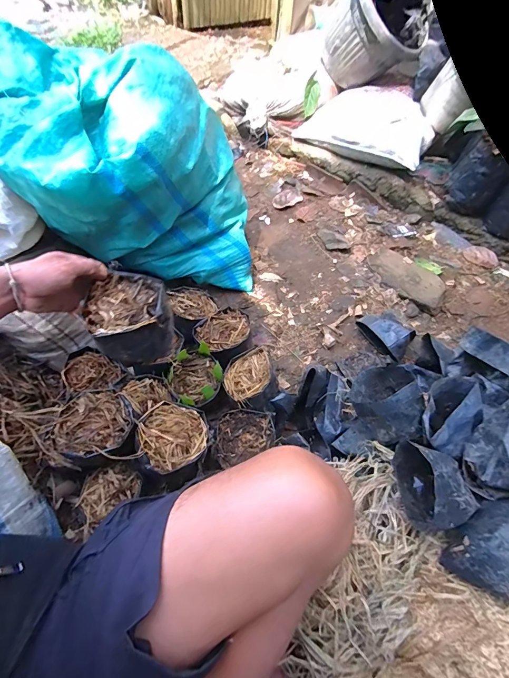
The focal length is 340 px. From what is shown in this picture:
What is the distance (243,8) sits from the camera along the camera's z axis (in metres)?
2.119

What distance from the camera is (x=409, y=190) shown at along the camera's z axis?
1168mm

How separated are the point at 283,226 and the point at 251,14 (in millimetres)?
1939

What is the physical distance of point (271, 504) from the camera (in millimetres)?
296

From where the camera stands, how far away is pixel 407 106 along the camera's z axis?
115.1 cm

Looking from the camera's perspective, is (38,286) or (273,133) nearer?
(38,286)

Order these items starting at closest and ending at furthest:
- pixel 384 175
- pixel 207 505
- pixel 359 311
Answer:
pixel 207 505, pixel 359 311, pixel 384 175

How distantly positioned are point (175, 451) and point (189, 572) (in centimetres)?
24.6

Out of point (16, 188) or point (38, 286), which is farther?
point (16, 188)

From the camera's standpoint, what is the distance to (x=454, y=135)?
1266 mm

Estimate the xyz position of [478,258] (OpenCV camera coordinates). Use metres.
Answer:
(0.727, -0.261, 1.102)

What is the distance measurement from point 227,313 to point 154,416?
307mm

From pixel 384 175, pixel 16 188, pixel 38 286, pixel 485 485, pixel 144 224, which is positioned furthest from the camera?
pixel 384 175

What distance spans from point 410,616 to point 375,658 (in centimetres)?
6.9

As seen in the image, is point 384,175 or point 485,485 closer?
point 485,485

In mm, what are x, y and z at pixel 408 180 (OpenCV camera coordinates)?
(534, -552, 1179)

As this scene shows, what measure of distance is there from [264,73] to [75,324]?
1.180m

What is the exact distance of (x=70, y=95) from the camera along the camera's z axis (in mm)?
545

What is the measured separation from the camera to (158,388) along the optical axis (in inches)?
26.61

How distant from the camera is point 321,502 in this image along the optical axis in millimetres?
291

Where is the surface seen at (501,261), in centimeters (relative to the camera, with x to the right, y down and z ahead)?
(80.4, -25.1, 110.2)

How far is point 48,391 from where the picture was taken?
671 millimetres

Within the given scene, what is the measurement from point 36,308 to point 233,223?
553 millimetres
